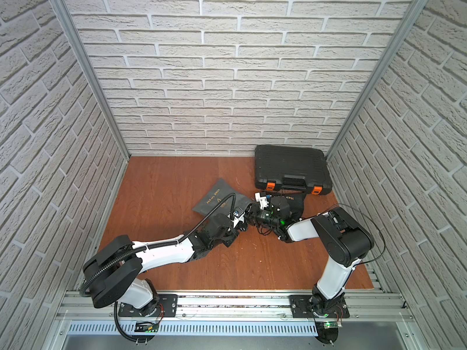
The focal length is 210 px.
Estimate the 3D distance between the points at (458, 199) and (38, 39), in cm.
130.5
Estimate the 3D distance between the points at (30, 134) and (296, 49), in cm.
95.6
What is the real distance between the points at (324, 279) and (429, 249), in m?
0.366
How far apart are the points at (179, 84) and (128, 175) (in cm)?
55.8
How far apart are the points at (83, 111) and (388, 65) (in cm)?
123.6
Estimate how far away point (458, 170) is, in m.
0.586
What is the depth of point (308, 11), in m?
0.731
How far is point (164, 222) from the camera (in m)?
0.966
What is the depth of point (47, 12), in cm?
68.0
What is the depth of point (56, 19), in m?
0.718
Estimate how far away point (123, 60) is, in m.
0.860
